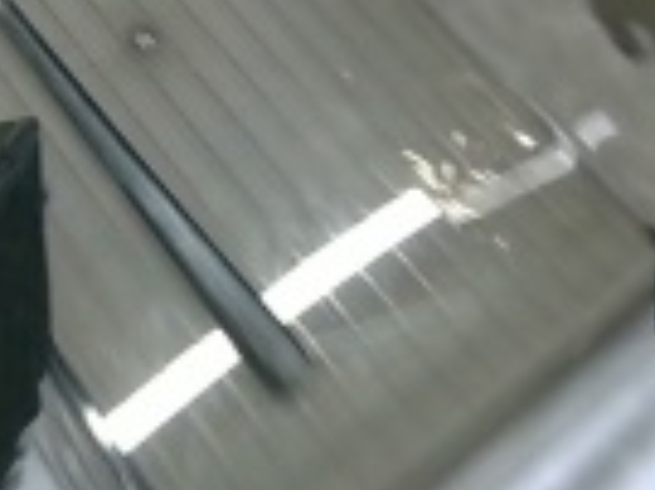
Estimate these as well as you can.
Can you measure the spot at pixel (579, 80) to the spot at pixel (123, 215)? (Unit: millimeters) 114 millimeters
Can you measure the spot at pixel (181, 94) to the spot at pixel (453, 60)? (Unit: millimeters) 74 millimeters
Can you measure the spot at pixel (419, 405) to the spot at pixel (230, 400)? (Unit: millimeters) 41 millimeters
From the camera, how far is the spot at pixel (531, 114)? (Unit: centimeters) 27.6 centimeters
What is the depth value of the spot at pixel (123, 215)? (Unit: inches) 9.5 inches
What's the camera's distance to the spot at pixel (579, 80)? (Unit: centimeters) 25.7 centimeters
